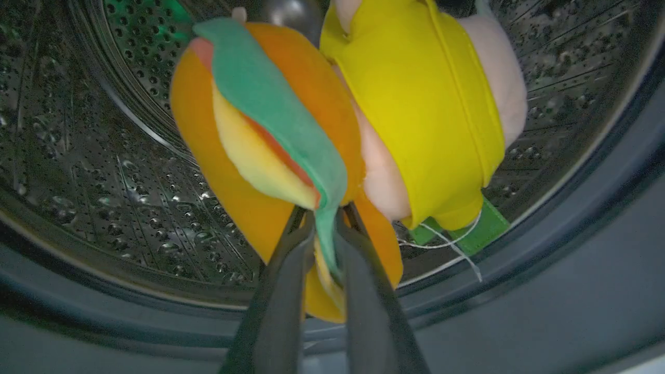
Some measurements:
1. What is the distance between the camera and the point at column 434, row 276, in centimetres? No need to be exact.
It's roughly 19 cm from the lens.
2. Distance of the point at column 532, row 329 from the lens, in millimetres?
About 141 mm from the camera.
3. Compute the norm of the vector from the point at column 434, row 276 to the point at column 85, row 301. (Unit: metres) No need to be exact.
About 0.23 m apart.
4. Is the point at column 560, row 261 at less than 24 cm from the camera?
yes
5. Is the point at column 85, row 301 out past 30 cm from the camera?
no
